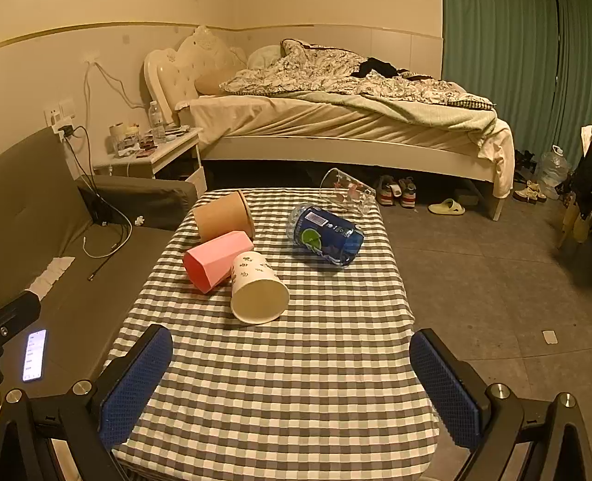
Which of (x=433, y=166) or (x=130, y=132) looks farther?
(x=433, y=166)

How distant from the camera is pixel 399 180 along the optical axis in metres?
1.593

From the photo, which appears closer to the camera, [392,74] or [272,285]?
[272,285]

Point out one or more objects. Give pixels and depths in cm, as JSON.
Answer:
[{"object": "table", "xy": [292, 375], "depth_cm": 29.5}]

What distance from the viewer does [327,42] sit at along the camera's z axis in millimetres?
2289

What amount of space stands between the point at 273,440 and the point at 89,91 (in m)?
1.488

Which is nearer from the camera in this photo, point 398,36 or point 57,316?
point 57,316

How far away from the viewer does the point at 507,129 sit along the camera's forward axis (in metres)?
1.175

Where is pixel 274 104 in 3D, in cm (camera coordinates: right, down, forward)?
(-11.4, -71.9, 138.3)

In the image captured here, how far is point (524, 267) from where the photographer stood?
1.129 m

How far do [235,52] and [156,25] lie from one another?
1123mm

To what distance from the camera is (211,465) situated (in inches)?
8.06

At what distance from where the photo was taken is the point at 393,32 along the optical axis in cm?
210.2

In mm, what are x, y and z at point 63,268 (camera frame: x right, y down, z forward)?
(-784, 90, 723)

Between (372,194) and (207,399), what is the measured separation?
49.0 centimetres

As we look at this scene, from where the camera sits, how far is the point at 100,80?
3.228ft

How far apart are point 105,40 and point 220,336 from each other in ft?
5.030

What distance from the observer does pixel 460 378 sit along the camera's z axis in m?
0.070
